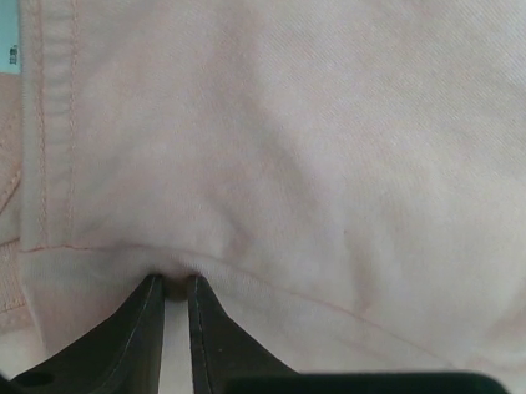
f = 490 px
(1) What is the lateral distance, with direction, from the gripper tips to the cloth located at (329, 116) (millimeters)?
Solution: 44 millimetres to the right
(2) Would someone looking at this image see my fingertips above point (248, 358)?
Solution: yes
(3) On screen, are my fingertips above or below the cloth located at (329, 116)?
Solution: below
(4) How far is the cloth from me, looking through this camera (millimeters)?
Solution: 137 millimetres
